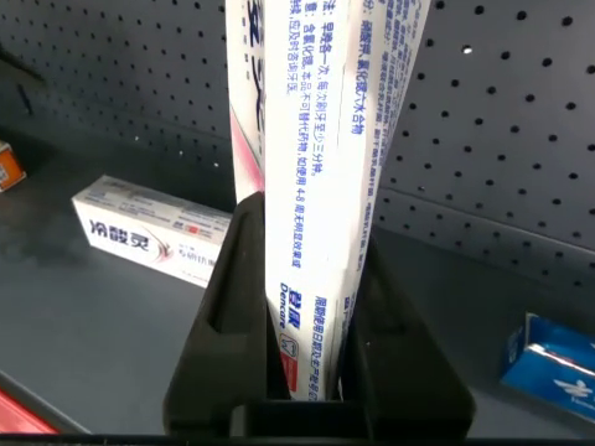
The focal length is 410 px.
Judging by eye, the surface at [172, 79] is 43.1 cm from the camera.
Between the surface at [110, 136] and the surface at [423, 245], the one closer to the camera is the surface at [423, 245].
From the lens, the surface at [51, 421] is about 29.5 cm away.
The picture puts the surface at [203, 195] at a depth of 46.2 cm.
